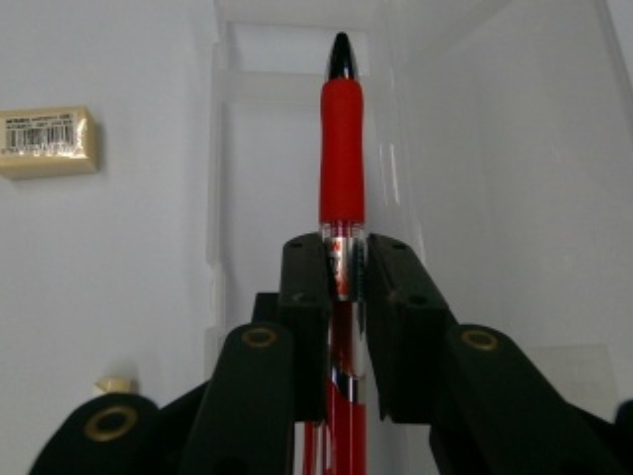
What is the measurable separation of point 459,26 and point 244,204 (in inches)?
5.50

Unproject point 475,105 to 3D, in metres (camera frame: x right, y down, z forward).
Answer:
(0.073, -0.060, 0.199)

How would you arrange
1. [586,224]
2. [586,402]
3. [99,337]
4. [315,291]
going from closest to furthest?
[315,291], [99,337], [586,402], [586,224]

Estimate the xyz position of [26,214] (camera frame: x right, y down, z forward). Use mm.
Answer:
(-107, -8, 154)

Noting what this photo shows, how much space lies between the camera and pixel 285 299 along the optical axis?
7.2cm

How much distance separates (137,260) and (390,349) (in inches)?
4.55

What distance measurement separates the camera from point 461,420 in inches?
2.44

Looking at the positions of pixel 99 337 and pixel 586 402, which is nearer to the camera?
pixel 99 337

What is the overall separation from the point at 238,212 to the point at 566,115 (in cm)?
16.0

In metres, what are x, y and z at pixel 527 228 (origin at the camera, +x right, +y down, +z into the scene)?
(0.089, -0.004, 0.185)

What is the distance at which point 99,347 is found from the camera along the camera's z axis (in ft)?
0.480

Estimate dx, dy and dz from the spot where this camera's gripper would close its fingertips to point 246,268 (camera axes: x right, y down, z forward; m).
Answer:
(-0.031, 0.005, 0.049)

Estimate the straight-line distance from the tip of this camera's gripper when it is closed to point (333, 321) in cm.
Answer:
2.7

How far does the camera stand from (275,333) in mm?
67

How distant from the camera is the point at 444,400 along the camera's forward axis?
0.068 meters

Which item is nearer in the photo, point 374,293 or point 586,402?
point 374,293

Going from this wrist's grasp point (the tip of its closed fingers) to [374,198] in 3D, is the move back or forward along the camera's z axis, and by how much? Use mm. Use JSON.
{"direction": "forward", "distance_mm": 66}

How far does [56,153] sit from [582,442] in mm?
168

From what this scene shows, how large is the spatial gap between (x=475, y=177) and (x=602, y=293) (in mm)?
71

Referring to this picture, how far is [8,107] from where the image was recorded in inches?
6.46

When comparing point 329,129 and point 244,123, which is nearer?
point 329,129

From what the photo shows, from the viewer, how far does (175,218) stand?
0.534 ft

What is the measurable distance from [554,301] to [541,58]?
0.393ft

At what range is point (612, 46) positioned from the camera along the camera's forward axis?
0.730 ft

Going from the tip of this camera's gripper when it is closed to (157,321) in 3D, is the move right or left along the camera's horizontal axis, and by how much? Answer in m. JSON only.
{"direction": "left", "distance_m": 0.061}

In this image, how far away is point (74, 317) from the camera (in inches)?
5.81

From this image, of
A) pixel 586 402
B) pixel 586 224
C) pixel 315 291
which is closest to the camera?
pixel 315 291
